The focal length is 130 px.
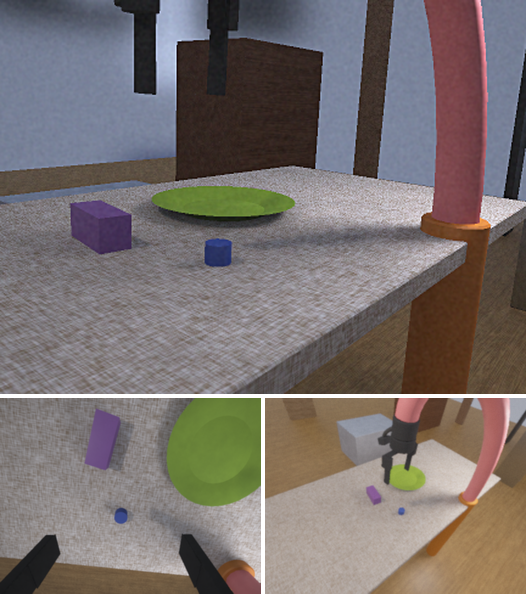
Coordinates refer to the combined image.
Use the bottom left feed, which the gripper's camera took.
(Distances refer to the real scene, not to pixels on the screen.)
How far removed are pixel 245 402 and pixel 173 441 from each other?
13.4cm

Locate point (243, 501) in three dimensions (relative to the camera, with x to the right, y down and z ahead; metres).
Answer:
(0.254, 0.013, 0.289)

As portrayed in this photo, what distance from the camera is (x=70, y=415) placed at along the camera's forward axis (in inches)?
9.03

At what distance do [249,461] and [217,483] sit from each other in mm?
69

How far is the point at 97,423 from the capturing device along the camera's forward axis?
0.199m

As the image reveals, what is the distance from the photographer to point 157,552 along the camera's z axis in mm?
329

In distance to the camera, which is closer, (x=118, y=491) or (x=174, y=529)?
(x=118, y=491)

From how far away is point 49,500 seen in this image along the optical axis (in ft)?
0.918

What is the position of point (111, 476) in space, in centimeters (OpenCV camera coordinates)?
(-3.8, -4.0, 26.6)

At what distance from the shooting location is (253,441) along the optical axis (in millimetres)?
245

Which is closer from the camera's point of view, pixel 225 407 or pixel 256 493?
pixel 225 407

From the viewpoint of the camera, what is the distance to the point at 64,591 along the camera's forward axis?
1.263m

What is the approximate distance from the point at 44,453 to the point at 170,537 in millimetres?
329

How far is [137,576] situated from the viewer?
1.219 m

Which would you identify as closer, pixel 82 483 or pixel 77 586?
pixel 82 483

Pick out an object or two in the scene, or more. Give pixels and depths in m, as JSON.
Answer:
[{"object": "cylinder", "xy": [121, 516], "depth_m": 0.270}, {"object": "plate", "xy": [216, 450], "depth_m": 0.249}, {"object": "block", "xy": [102, 439], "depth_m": 0.206}]

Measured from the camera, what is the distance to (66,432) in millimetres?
238

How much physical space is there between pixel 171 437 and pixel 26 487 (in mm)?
306
